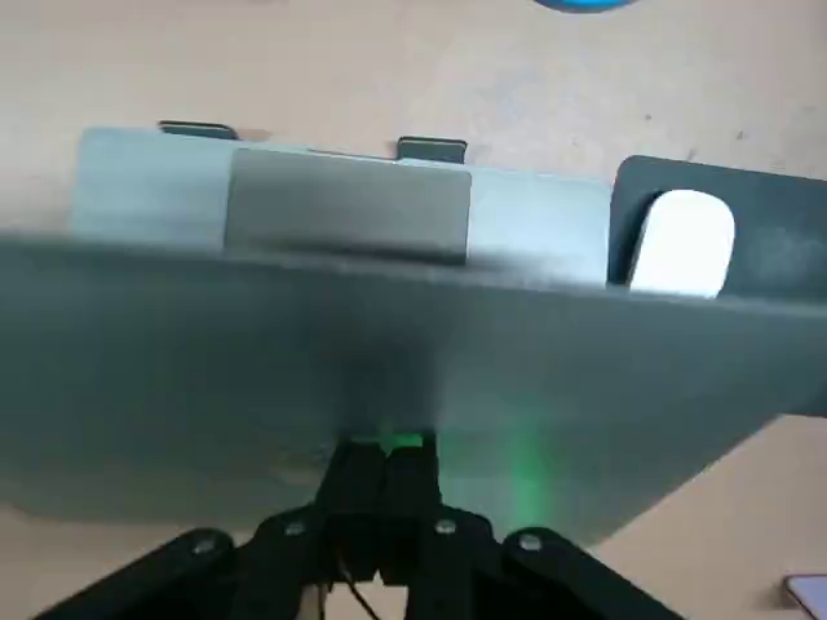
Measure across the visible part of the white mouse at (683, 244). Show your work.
True size ≈ 5.9 cm
Edges: (640, 235), (731, 254)
Size in pixels = √((731 − 640)² + (254 − 235)²) = 93 px
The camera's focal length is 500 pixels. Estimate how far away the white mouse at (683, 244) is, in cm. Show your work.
Distance from the camera = focal length × true size ÷ size in pixels = 500 × 5.9 ÷ 93 = 31.7 cm
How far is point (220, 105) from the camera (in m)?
0.297
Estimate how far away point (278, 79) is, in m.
0.294
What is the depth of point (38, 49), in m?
0.285
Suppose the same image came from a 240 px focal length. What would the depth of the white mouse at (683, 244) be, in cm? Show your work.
Distance from the camera = focal length × true size ÷ size in pixels = 240 × 5.9 ÷ 93 = 15.2 cm
